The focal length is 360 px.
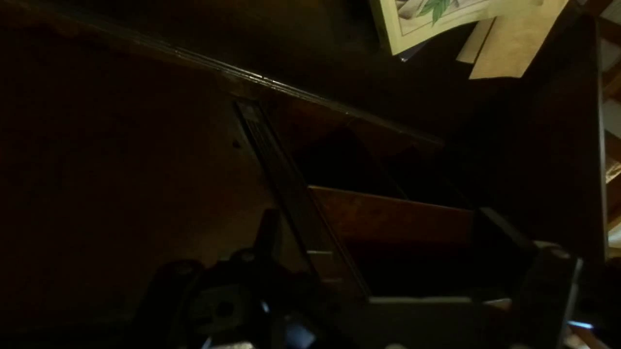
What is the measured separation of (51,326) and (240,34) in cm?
25.7

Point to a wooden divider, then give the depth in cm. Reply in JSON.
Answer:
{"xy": [392, 213], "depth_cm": 34.1}

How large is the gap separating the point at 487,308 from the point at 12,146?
20.1 centimetres

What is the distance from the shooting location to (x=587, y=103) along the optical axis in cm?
43.1

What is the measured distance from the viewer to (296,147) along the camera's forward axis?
1.369ft

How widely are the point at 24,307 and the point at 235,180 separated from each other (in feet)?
0.418

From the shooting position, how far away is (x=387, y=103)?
1.414 ft

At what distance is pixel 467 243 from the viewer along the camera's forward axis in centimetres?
44.8

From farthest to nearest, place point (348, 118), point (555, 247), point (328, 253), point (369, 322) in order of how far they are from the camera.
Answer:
point (348, 118) → point (328, 253) → point (555, 247) → point (369, 322)

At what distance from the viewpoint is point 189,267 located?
0.107 meters

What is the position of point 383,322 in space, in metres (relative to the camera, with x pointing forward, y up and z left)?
(0.077, -0.032, -0.015)

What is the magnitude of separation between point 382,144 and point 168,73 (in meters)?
0.276

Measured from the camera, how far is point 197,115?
10.53 inches

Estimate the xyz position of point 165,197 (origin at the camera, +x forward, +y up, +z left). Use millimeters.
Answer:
(185, -11, 77)

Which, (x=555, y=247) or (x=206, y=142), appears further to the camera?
(x=206, y=142)

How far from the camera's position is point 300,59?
1.132 ft

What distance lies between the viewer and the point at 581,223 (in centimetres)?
42.4

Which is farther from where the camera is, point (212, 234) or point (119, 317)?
point (212, 234)
